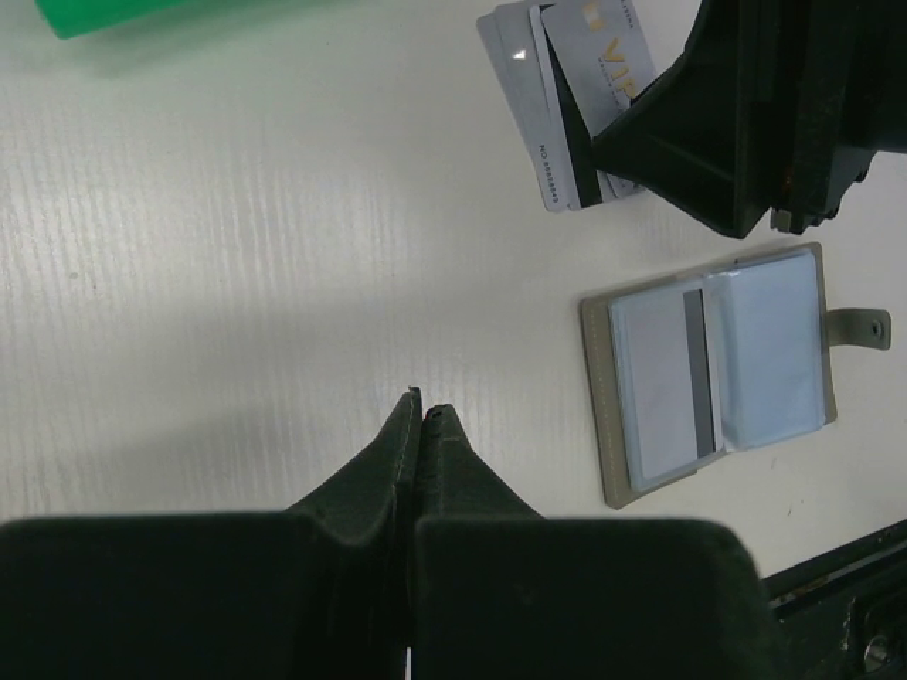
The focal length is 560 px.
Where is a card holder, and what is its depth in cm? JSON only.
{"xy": [710, 361], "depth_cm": 27.5}
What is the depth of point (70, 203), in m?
0.169
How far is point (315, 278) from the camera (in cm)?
20.2
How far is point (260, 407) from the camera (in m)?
0.197
